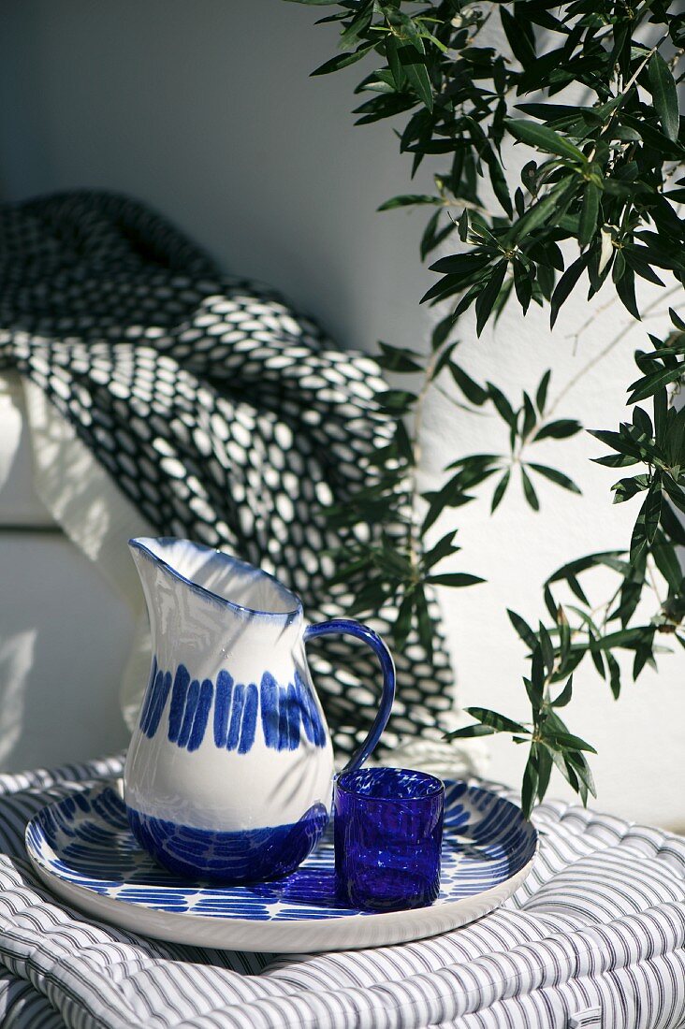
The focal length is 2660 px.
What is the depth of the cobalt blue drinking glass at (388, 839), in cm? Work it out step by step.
Edges: (388, 767), (388, 911)
Actual size ≈ 9.5 cm
Size in pixels = 911 − 767 = 144 px
Depth = focal length × actual size / size in pixels = 2660 × 9.5 / 144 = 175.5 cm
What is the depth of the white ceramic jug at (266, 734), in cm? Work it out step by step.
Edges: (210, 548), (210, 882)
Actual size ≈ 22.3 cm
Size in pixels = 882 − 548 = 334 px
Depth = focal length × actual size / size in pixels = 2660 × 22.3 / 334 = 177.6 cm
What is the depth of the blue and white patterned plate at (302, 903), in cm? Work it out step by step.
Edges: (28, 858), (534, 858)
Actual size ≈ 33.7 cm
Size in pixels = 534 − 28 = 506 px
Depth = focal length × actual size / size in pixels = 2660 × 33.7 / 506 = 177.2 cm
